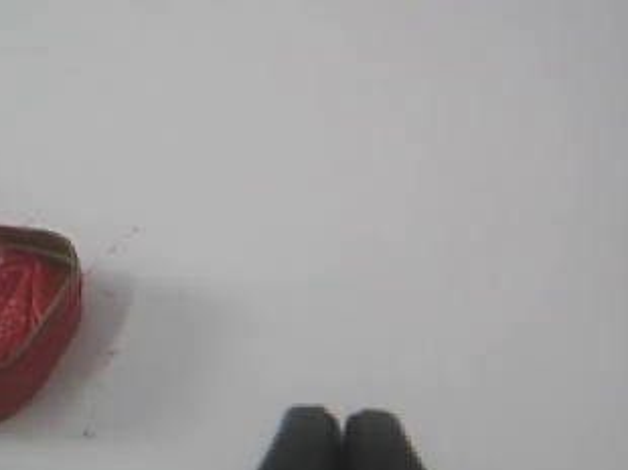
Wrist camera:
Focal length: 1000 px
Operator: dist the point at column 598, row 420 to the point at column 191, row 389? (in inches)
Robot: 5.4
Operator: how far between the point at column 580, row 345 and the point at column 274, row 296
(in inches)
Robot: 4.5
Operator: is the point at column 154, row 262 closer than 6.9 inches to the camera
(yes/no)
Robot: no
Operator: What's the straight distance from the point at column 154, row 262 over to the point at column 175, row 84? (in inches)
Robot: 5.7
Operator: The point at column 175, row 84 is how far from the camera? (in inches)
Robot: 20.3
